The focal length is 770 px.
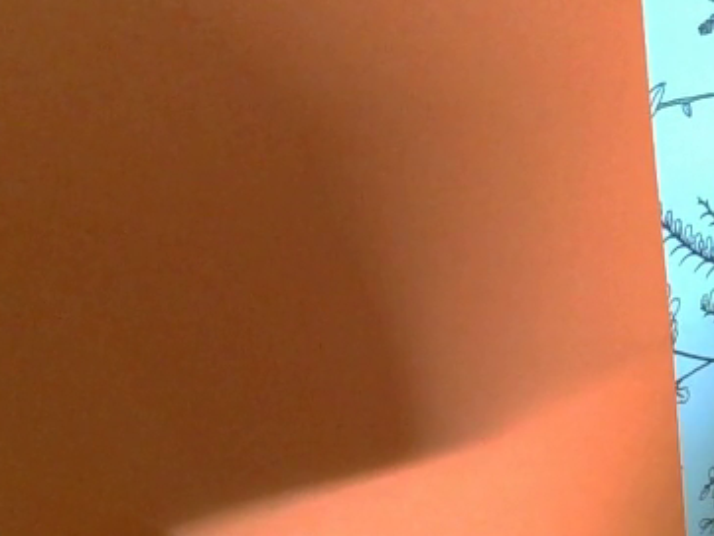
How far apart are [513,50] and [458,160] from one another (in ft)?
0.05

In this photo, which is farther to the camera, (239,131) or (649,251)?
(649,251)

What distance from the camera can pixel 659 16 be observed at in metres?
0.11

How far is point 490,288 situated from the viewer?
10.3cm

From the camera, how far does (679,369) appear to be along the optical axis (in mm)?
130

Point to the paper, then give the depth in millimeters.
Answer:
[298, 233], 89 millimeters

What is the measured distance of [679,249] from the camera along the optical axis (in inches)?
4.83

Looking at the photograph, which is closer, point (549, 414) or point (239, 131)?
point (239, 131)

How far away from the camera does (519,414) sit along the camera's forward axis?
110 mm

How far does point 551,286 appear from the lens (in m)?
0.11

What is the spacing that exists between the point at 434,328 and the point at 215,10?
0.152ft

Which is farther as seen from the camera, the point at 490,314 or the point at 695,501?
the point at 695,501

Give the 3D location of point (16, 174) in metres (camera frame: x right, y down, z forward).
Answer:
(-0.032, -0.009, 0.074)

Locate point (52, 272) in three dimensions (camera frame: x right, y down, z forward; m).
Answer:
(-0.030, 0.001, 0.077)

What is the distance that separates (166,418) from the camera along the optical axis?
0.09 meters

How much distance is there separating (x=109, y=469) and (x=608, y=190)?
76 mm

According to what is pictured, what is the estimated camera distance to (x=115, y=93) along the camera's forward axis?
0.08 metres

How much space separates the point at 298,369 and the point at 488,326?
0.03 m
